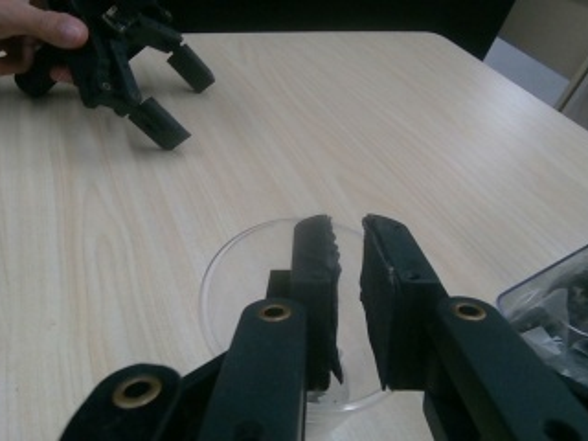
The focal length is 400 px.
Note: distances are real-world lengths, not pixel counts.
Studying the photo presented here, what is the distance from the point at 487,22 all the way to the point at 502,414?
142.3cm

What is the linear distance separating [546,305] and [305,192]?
0.171 metres

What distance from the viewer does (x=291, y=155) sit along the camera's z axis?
329 mm

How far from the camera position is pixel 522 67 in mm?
1501

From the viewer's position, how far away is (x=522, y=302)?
7.63 inches

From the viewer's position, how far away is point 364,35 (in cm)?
54.2

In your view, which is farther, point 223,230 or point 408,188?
point 408,188

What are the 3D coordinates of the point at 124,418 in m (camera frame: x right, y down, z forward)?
(-0.022, 0.026, 0.052)

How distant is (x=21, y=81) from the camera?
0.316 m

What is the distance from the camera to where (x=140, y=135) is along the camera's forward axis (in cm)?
31.8

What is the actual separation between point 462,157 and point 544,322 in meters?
0.208

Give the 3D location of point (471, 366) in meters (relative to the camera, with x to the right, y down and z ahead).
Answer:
(0.026, 0.021, 0.057)

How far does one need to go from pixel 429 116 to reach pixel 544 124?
0.152 meters

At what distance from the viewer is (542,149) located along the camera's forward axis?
0.402 m

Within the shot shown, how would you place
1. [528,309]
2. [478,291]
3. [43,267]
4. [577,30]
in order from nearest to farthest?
[528,309]
[43,267]
[478,291]
[577,30]

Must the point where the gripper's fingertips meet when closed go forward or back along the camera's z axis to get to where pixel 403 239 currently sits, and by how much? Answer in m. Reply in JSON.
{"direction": "back", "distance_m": 0.017}

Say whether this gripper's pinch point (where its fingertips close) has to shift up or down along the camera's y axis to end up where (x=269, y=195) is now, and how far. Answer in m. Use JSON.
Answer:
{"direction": "up", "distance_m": 0.025}

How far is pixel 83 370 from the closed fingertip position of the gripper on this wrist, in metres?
0.150

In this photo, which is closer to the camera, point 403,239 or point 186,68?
point 403,239

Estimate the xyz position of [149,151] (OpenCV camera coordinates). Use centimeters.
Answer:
(-10.8, -5.2, 30.6)

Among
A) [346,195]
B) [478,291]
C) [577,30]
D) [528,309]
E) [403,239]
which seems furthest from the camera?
[577,30]

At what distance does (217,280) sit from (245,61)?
1.214 feet

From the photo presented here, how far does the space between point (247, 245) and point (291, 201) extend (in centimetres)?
16.2

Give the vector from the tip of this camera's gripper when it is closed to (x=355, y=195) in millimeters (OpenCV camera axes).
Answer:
(34, -26, 194)

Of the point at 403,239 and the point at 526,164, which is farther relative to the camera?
the point at 526,164

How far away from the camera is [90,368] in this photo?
0.626 feet

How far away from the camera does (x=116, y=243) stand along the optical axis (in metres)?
0.243
